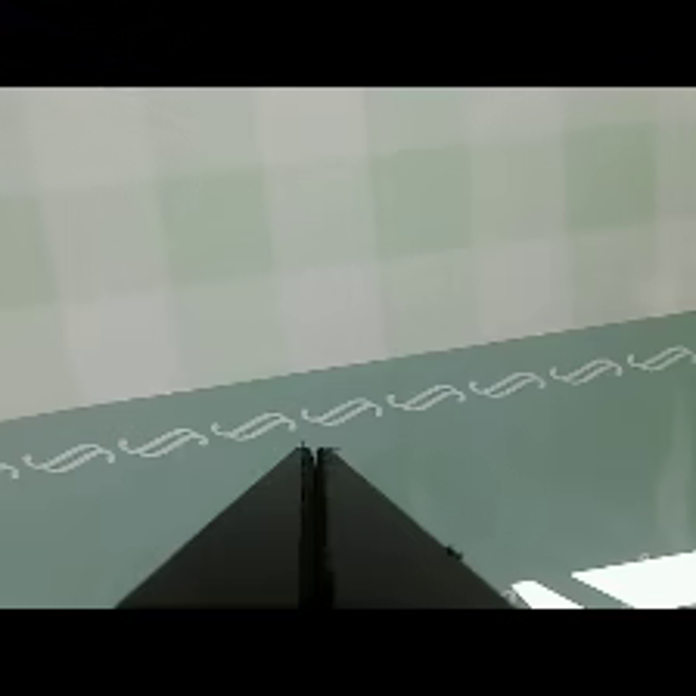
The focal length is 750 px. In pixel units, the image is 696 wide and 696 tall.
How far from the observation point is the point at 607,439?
0.318 metres

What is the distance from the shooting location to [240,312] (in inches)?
10.94

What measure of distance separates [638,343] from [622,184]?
0.066 m

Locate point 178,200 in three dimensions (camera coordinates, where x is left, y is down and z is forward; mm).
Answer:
(52, -57, 266)

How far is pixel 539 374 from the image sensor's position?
12.05 inches

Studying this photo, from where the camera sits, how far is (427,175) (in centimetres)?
28.1

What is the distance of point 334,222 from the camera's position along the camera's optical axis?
0.278 metres

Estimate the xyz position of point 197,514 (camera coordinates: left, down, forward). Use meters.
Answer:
(0.049, 0.060, 0.291)

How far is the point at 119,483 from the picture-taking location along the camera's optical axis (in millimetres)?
282

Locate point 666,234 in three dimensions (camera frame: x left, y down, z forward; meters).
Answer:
(-0.140, -0.051, 0.304)

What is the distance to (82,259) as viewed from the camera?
26.3 centimetres

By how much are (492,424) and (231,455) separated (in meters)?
0.107

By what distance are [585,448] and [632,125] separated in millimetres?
132

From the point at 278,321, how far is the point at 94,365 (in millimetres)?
69

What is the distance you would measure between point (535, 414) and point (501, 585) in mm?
77

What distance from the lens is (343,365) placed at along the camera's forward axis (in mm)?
290

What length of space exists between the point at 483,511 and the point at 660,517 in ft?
0.276

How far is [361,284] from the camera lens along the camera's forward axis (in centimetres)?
28.4
